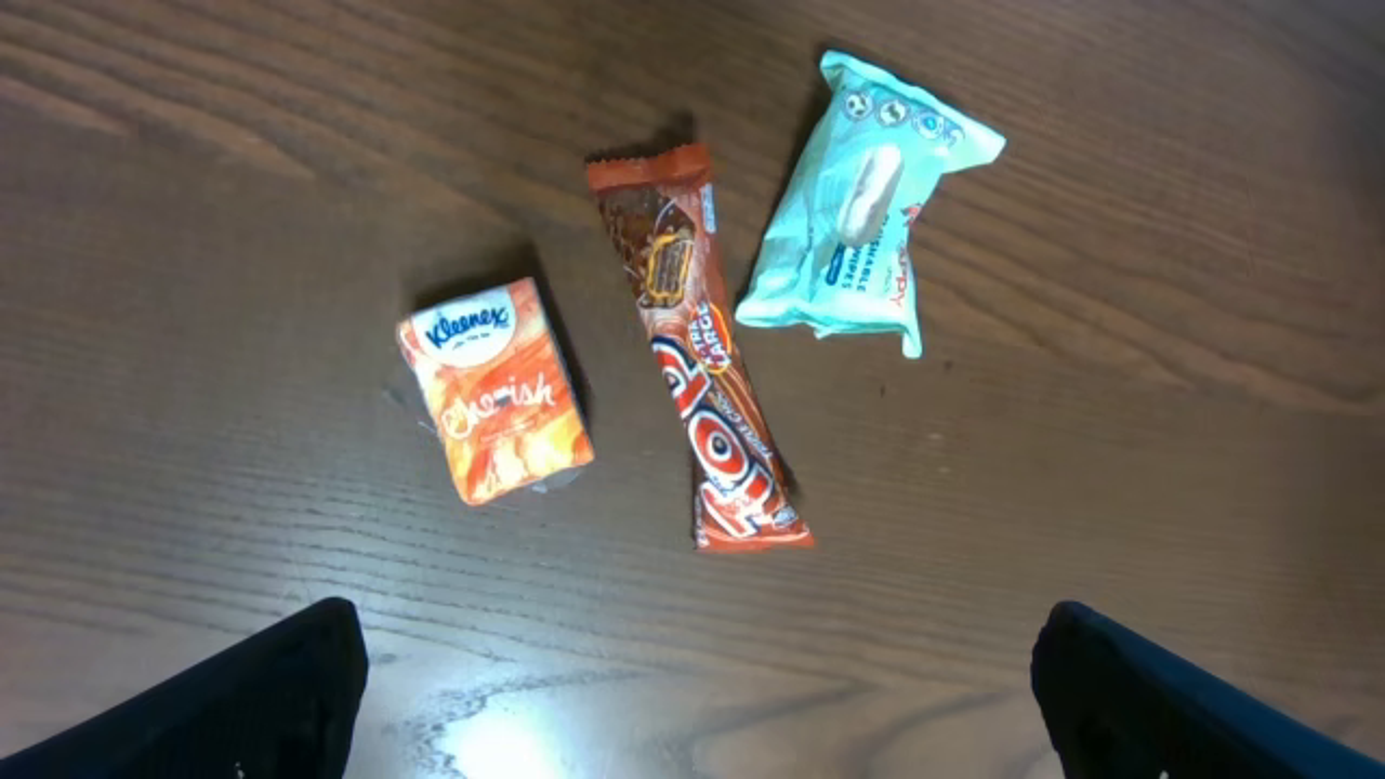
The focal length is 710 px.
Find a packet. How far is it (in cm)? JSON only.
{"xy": [892, 139], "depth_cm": 28.2}
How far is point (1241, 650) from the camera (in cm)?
41.4
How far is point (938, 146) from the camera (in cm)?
28.4
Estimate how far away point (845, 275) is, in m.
0.28
